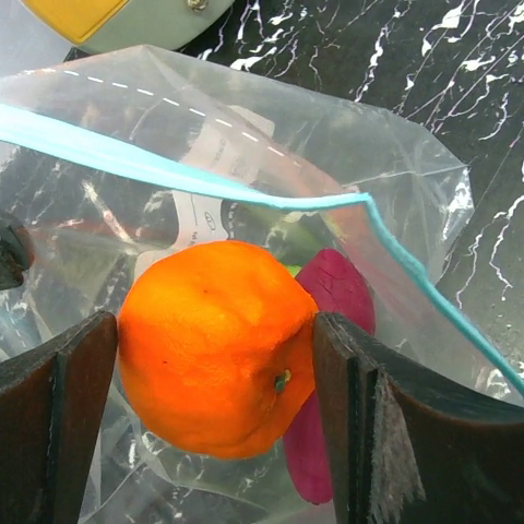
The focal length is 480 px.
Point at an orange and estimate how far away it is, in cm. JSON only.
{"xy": [217, 310], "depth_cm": 13.2}
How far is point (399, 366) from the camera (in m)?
0.097
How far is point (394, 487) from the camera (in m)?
0.078
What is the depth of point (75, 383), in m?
0.109
